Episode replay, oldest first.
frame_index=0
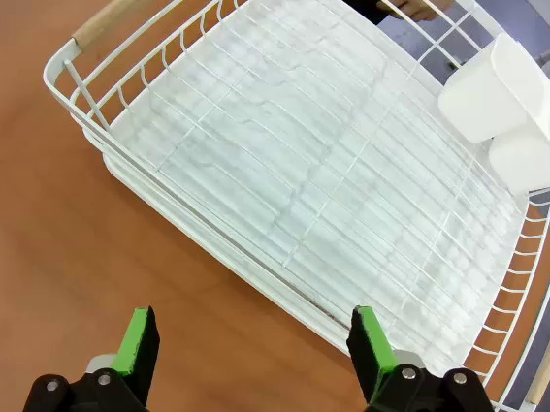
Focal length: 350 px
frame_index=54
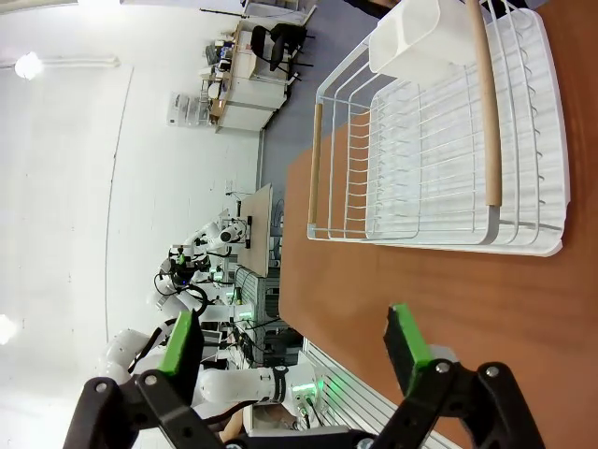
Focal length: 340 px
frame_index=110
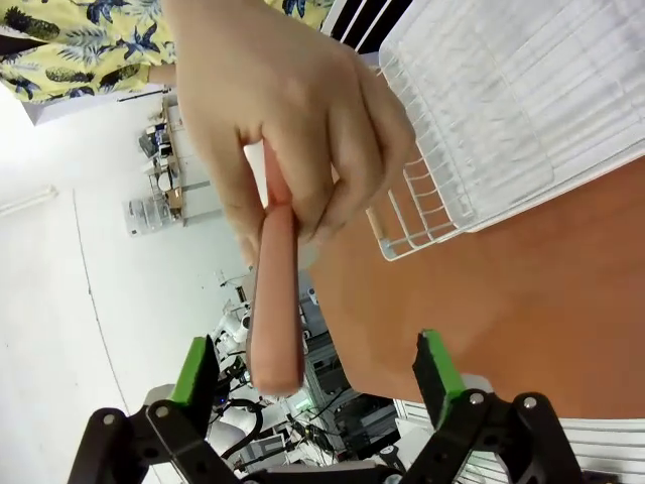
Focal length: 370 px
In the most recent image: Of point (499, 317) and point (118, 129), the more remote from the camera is point (118, 129).
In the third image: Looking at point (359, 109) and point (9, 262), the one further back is point (9, 262).
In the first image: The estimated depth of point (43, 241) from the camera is 27.0 centimeters.
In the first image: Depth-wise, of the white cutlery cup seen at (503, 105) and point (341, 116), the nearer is the white cutlery cup seen at (503, 105).
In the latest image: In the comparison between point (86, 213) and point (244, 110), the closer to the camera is point (244, 110).
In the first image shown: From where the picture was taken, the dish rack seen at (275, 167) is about 32.3 centimeters away.
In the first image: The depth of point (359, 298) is 32.1 centimeters.
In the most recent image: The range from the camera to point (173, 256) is 503.4 centimeters.
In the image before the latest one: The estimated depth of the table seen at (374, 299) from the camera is 66.3 centimeters.
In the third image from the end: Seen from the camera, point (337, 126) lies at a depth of 34.3 centimeters.
